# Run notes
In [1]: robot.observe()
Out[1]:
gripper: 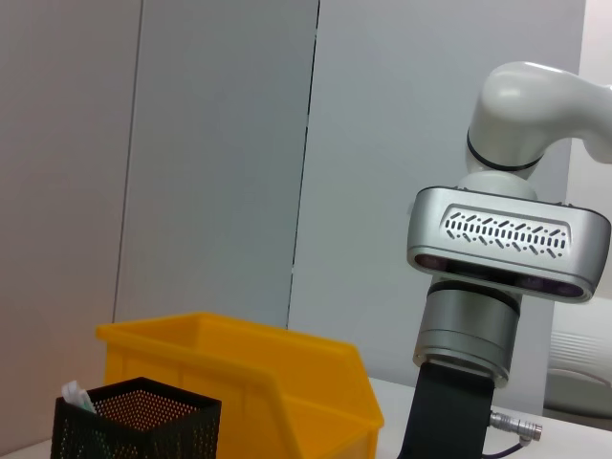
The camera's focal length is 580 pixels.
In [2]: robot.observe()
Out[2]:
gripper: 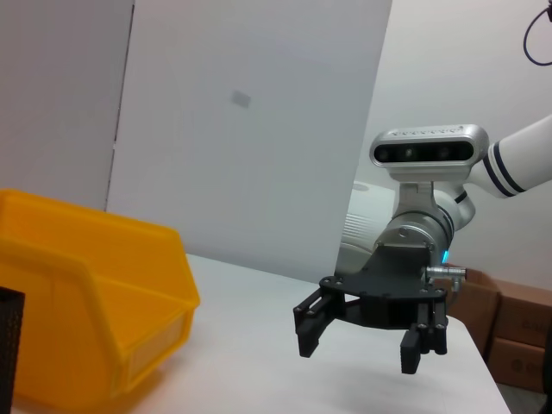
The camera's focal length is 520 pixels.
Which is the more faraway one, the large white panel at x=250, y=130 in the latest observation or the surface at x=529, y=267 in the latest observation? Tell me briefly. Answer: The surface at x=529, y=267 in the latest observation, I'd say.
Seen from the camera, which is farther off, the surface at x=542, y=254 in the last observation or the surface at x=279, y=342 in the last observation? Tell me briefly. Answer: My answer is the surface at x=542, y=254 in the last observation.
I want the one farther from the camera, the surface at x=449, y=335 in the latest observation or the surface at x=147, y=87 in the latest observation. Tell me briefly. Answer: It would be the surface at x=147, y=87 in the latest observation.
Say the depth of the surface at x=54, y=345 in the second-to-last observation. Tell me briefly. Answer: Depth: 21.7 inches.
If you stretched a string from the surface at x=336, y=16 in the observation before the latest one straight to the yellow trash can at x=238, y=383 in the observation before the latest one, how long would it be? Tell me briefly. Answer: That's roughly 27.9 inches.
